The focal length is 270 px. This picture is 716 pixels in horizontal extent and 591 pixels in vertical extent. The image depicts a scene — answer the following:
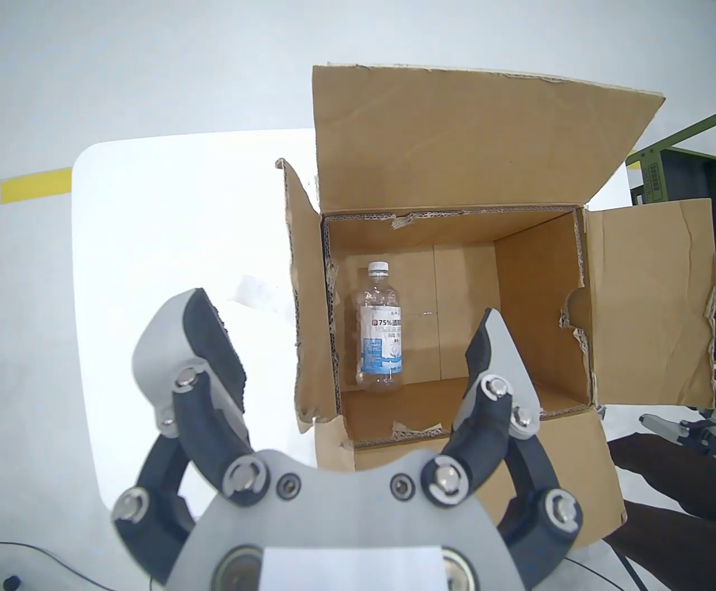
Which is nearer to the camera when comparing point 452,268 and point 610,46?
point 452,268

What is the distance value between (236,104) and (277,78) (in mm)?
198

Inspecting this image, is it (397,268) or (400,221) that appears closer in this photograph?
(400,221)

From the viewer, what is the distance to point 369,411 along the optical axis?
337 millimetres

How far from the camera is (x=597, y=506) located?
246mm

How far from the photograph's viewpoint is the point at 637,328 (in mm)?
278

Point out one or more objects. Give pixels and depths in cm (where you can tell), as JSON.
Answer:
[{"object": "open cardboard box", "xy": [464, 290], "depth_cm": 44.5}, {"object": "clear bottle", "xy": [381, 340]}]

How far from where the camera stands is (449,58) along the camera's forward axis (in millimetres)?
1112

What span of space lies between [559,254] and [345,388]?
1.137 feet

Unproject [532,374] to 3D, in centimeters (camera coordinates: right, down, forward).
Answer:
(27.1, 11.3, 38.6)

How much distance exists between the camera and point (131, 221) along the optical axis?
1.288 feet

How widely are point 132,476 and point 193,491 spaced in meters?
0.095

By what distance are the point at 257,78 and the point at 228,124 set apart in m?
0.227

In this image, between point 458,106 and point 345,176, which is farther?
point 345,176

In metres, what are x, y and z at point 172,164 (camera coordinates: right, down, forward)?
(-0.275, -0.207, 0.402)

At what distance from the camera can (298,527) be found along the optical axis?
0.167 feet

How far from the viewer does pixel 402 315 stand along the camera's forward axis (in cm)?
43.4

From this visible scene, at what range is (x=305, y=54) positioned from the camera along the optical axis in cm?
103.7
